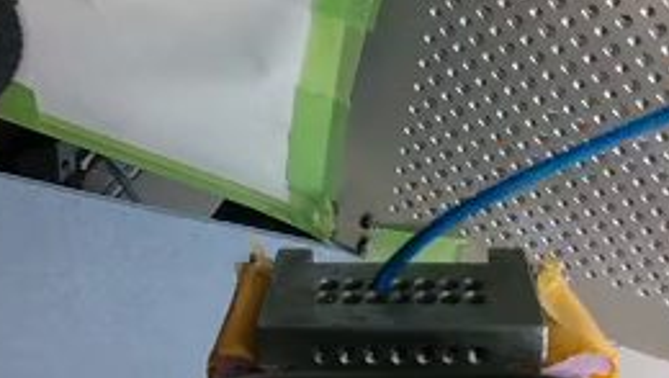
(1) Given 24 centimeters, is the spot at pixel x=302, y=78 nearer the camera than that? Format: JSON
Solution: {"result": false}
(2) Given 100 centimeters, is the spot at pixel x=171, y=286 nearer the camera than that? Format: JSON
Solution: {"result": true}
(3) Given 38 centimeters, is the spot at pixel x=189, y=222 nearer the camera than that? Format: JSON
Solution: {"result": false}
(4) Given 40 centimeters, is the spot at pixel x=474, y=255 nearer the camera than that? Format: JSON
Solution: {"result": false}
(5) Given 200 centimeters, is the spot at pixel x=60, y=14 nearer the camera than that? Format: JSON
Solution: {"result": true}
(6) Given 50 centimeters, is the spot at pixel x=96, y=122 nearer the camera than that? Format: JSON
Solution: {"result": false}
